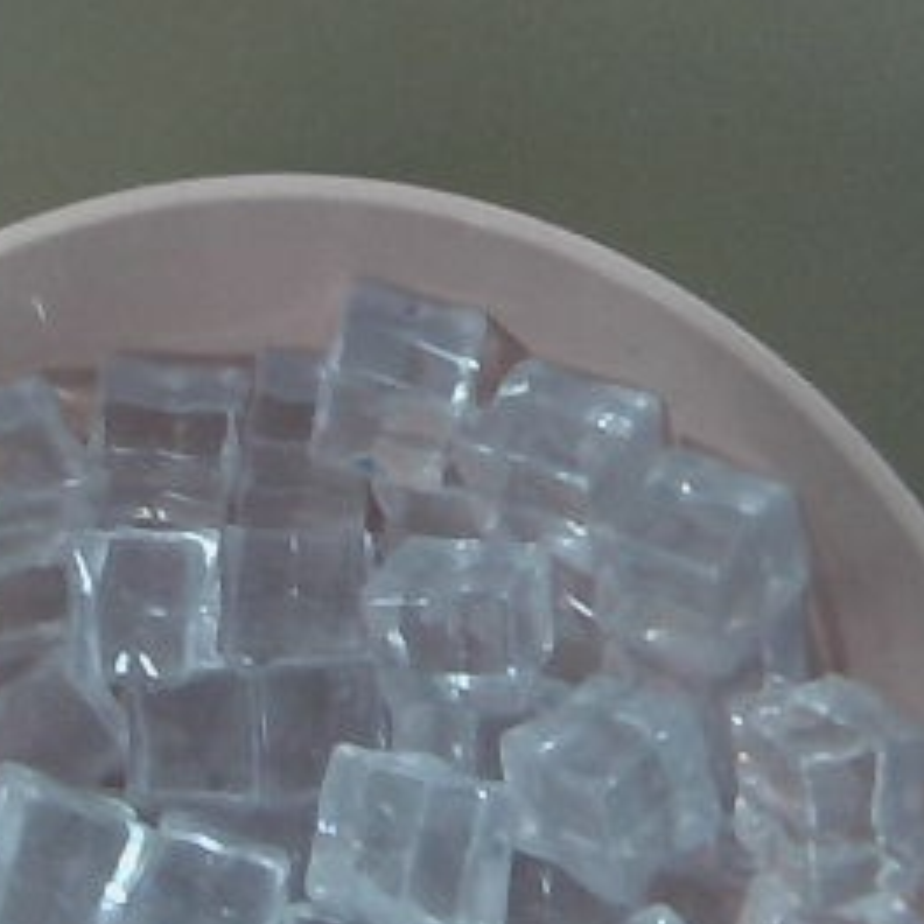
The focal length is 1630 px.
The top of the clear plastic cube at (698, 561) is 0.072 metres above the work surface.
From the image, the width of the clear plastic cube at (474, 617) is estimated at 0.028 metres.
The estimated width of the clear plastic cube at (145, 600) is 0.022 metres.
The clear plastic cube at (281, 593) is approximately 0.022 metres in width.
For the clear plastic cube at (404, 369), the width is 0.023 metres.
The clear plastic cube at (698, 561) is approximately 0.030 metres in width.
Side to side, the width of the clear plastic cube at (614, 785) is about 0.029 metres.
